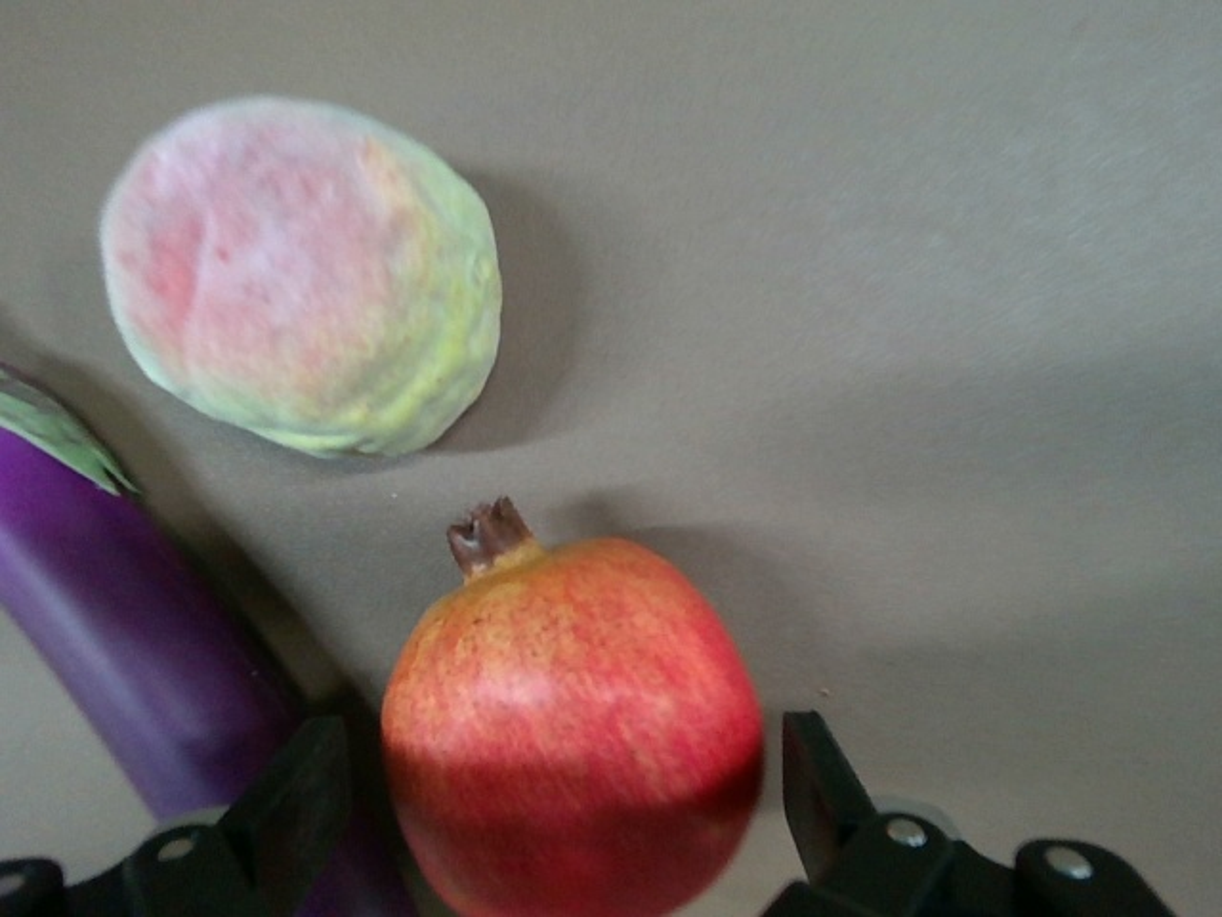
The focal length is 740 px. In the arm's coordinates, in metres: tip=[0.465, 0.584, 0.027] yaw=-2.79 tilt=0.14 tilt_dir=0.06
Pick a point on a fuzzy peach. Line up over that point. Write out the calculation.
Fuzzy peach: pixel (304, 276)
Going straight down, the gripper lands at: (566, 730)
Error right in the image ~ -0.037 m
Error up in the image ~ 0.096 m
Image right, in the arm's axes = (cos(yaw), sin(yaw)) = (cos(-2.79), sin(-2.79)) = (-0.939, -0.344)
Image up, in the arm's axes = (-sin(yaw), cos(yaw)) = (0.344, -0.939)
Move = error right * image right + error up * image up = -0.037 * (-0.939, -0.344) + 0.096 * (0.344, -0.939) = (0.068, -0.077) m
Goal = tip + move = (0.465, 0.584) + (0.068, -0.077) = (0.533, 0.507) m
Distance to move = sqrt(0.068**2 + (-0.077)**2) = 0.103 m
Already lined up (within 0.02 m)? 0.103 >= 0.02, so no
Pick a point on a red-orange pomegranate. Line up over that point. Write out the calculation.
Red-orange pomegranate: pixel (573, 705)
Going straight down, the gripper lands at: (566, 730)
Error right in the image ~ 0.010 m
Error up in the image ~ 0.023 m
Image right, in the arm's axes = (cos(yaw), sin(yaw)) = (cos(-2.79), sin(-2.79)) = (-0.939, -0.344)
Image up, in the arm's axes = (-sin(yaw), cos(yaw)) = (0.344, -0.939)
Move = error right * image right + error up * image up = 0.010 * (-0.939, -0.344) + 0.023 * (0.344, -0.939) = (-0.001, -0.025) m
Goal = tip + move = (0.465, 0.584) + (-0.001, -0.025) = (0.464, 0.559) m
Distance to move = sqrt((-0.001)**2 + (-0.025)**2) = 0.025 m
Already lined up (within 0.02 m)? 0.025 >= 0.02, so no
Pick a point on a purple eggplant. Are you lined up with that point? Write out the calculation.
Purple eggplant: pixel (132, 633)
Going straight down, the gripper lands at: (566, 730)
Error right in the image ~ -0.092 m
Error up in the image ~ 0.025 m
Image right, in the arm's axes = (cos(yaw), sin(yaw)) = (cos(-2.79), sin(-2.79)) = (-0.939, -0.344)
Image up, in the arm's axes = (-sin(yaw), cos(yaw)) = (0.344, -0.939)
Move = error right * image right + error up * image up = -0.092 * (-0.939, -0.344) + 0.025 * (0.344, -0.939) = (0.095, 0.008) m
Goal = tip + move = (0.465, 0.584) + (0.095, 0.008) = (0.560, 0.592) m
Distance to move = sqrt(0.095**2 + 0.008**2) = 0.095 m
Lined up (within 0.02 m)? 0.095 >= 0.02, so no
